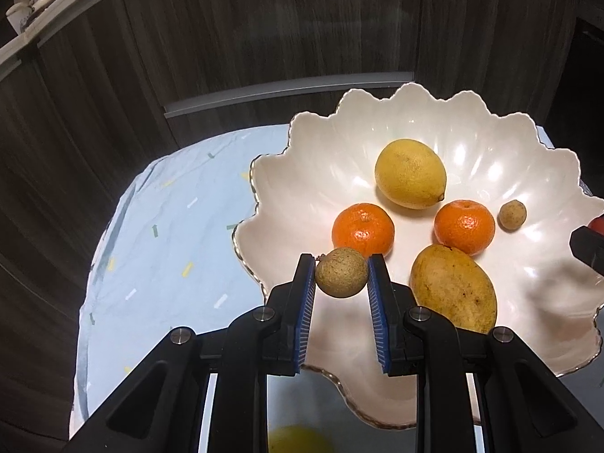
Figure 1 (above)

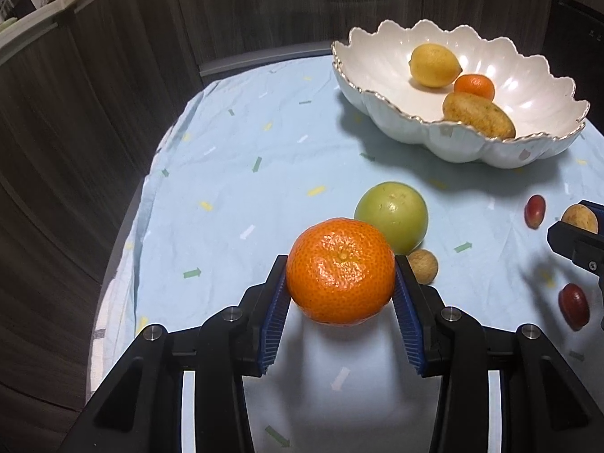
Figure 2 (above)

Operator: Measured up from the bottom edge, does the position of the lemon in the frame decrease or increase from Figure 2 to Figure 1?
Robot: Decrease
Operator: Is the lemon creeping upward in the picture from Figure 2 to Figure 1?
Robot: No
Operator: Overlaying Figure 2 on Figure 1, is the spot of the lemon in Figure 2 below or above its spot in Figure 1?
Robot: Above
